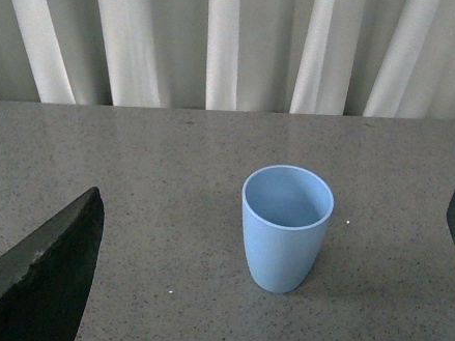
Q: Could you work out how far sideways the hand needs to shift to line up with the blue cup seen at (287, 200)? Answer in cm.
A: Around 4.5 cm to the right.
